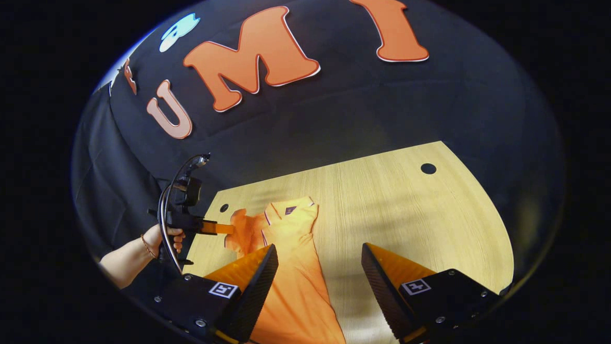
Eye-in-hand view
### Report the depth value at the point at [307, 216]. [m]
Looks like 0.465 m.

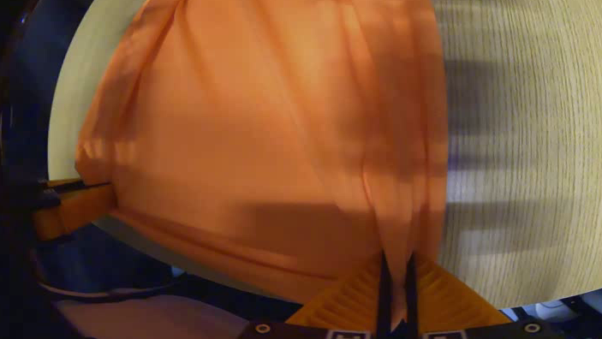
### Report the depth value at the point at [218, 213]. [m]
Looks like 0.172 m.

